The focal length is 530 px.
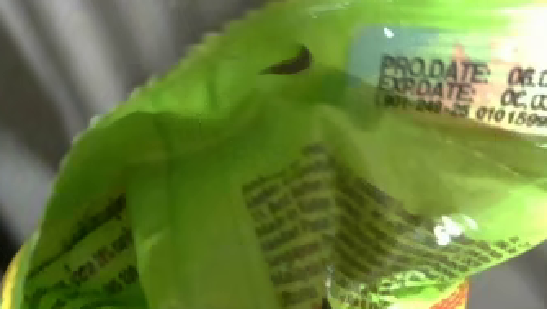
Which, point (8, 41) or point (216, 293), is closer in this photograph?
point (216, 293)

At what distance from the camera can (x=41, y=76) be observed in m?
0.112

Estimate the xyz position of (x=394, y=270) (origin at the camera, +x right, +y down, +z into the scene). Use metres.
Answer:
(0.021, 0.020, 0.097)

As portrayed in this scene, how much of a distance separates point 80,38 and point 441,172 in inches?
2.99

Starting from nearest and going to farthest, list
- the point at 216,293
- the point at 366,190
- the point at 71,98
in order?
1. the point at 216,293
2. the point at 366,190
3. the point at 71,98

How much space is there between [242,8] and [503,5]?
48 mm

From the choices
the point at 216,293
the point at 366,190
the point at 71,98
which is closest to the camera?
the point at 216,293

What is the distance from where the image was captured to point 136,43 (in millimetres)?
109

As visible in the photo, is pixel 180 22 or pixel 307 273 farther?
pixel 180 22

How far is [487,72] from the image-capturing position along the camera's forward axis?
3.55 inches

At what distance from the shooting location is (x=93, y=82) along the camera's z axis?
0.372 ft

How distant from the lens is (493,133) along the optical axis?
96 mm

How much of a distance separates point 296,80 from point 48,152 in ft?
0.207

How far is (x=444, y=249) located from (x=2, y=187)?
10.1 centimetres

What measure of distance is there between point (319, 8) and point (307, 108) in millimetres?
18

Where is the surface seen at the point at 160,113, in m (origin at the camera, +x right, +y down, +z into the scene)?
(-0.020, -0.007, 0.094)

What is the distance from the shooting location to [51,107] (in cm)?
11.6

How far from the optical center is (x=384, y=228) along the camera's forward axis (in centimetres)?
9.5

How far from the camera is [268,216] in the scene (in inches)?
3.17

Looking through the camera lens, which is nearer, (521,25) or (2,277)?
(521,25)

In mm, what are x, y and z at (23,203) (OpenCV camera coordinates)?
(-63, 12, 129)

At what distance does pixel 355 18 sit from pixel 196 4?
3.3cm

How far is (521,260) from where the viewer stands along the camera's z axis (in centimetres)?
14.5
